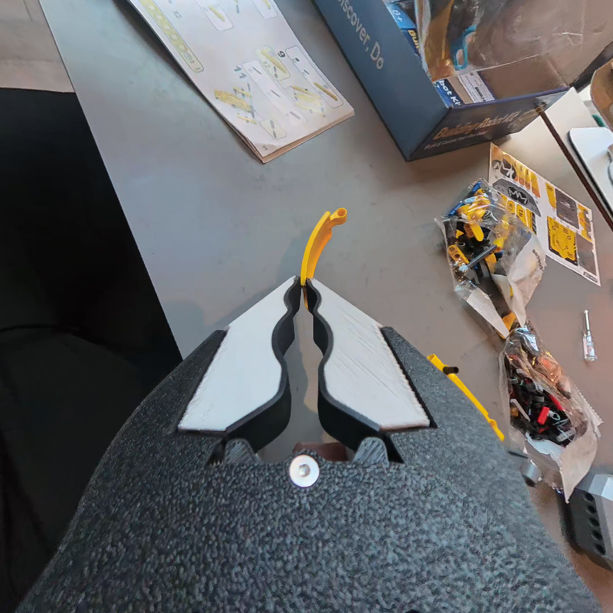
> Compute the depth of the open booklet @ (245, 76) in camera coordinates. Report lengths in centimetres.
Judging by eye, the open booklet @ (245, 76) is 22.2 cm from the camera.
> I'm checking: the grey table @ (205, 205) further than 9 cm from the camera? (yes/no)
yes
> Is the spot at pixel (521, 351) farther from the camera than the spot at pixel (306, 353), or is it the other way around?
Seen from the camera, of the spot at pixel (521, 351) and the spot at pixel (306, 353) the further one is the spot at pixel (521, 351).
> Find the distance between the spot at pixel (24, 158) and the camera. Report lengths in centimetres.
The spot at pixel (24, 158) lies at roughly 25.5 cm from the camera.
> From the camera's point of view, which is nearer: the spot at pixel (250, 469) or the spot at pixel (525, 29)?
Of the spot at pixel (250, 469) and the spot at pixel (525, 29), nearest the camera position is the spot at pixel (250, 469).
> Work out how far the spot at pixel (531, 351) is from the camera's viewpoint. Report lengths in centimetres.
The spot at pixel (531, 351) appears at a camera distance of 23.6 cm.
